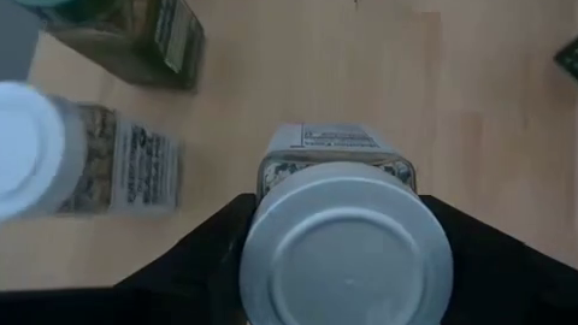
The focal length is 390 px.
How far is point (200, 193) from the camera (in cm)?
21.4
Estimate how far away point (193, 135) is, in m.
0.219
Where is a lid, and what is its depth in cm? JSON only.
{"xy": [347, 273], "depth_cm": 7.8}
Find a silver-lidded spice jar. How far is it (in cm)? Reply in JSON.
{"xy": [36, 154], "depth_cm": 11.5}
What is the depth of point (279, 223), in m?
0.076
